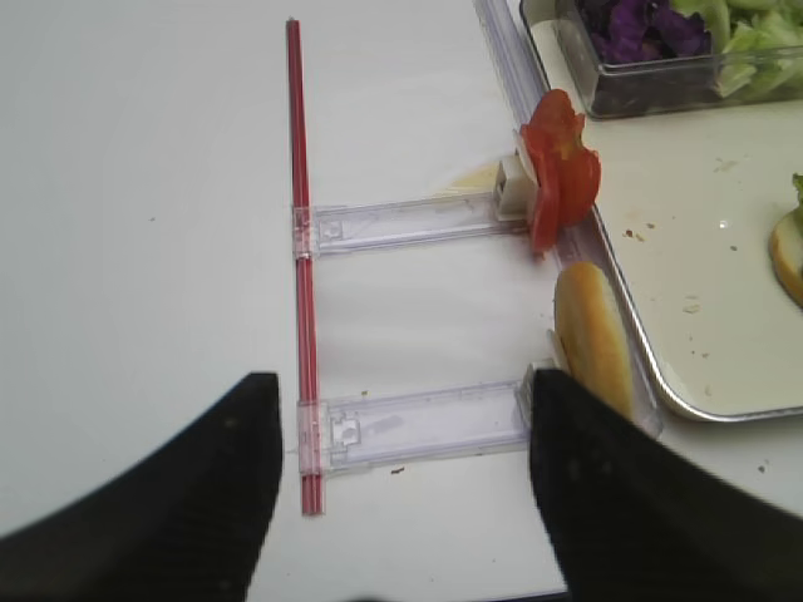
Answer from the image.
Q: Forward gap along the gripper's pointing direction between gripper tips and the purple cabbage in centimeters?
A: 38.5
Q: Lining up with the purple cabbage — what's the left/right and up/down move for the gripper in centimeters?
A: 17.1 right; 6.9 up
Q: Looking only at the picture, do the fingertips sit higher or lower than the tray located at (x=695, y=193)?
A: lower
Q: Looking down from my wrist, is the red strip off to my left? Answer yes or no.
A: yes
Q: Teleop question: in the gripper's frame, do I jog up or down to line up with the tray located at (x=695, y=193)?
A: down
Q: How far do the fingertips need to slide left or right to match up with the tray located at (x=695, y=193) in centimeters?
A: 19.5 right
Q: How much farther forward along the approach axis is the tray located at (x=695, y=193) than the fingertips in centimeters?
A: 29.5
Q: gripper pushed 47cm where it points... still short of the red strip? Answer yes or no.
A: no
